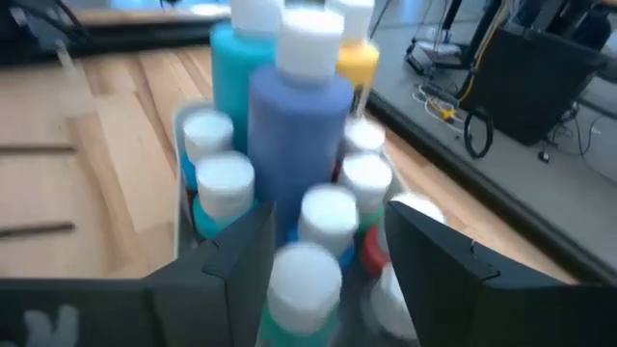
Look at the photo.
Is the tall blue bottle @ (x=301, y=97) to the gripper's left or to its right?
left
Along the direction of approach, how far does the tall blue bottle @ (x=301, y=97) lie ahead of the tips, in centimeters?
roughly 4.1 cm
